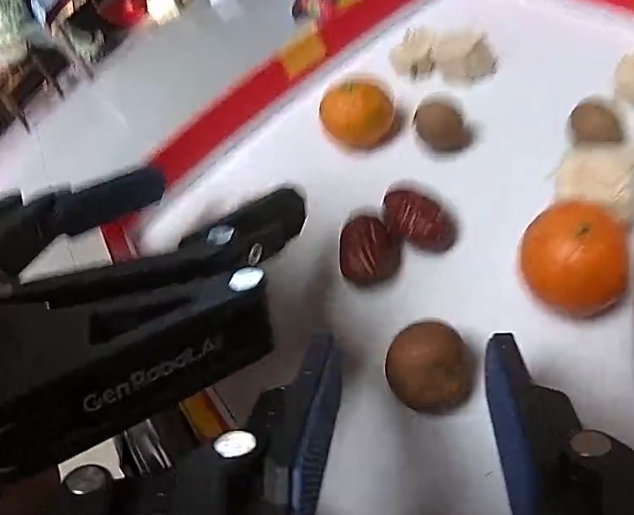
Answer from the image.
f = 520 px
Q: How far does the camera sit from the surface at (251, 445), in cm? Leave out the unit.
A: 8.2
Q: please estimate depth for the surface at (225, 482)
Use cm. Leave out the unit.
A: 7.3
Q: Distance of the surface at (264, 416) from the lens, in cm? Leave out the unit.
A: 9.1
